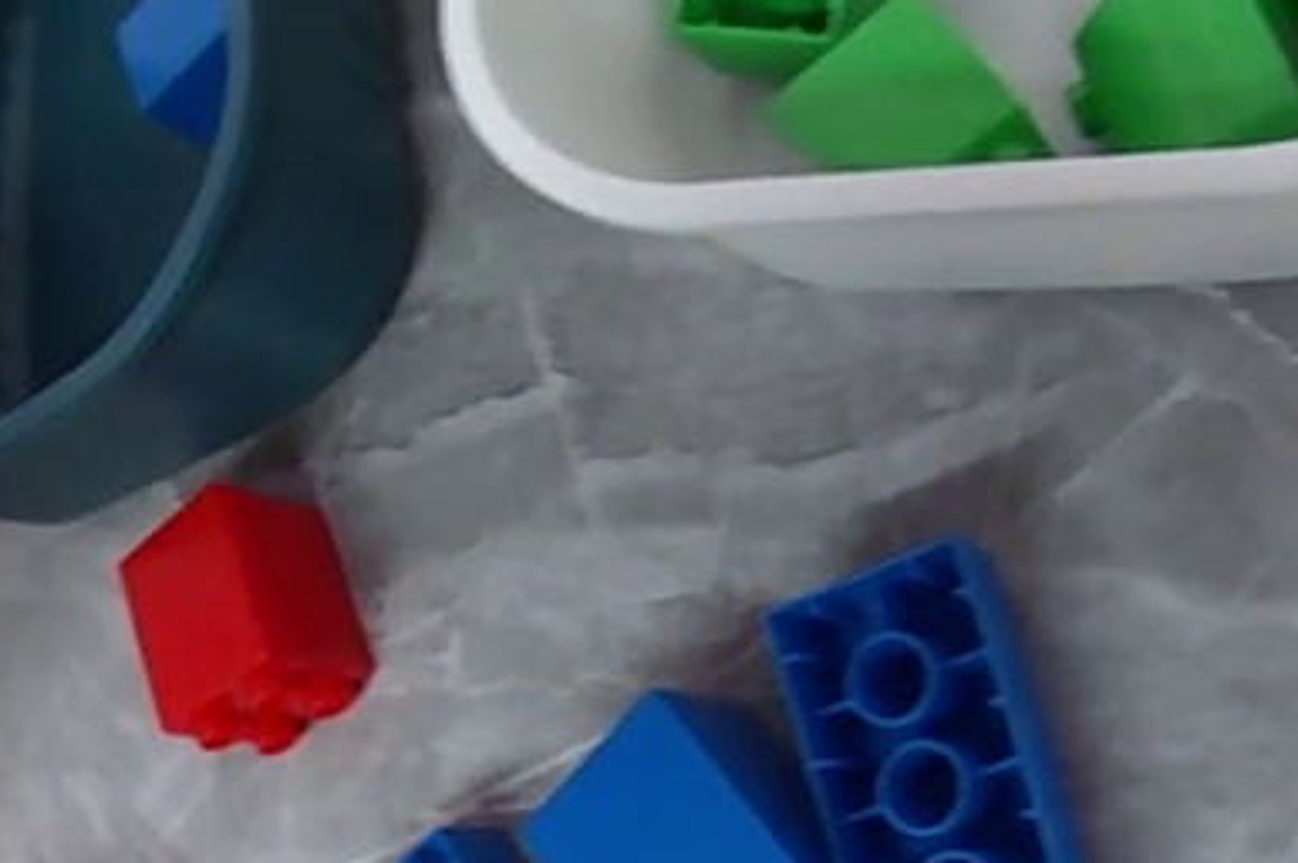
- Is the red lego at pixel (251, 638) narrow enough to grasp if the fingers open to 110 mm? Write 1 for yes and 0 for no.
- 1
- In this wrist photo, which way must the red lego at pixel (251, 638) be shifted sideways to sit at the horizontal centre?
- Right
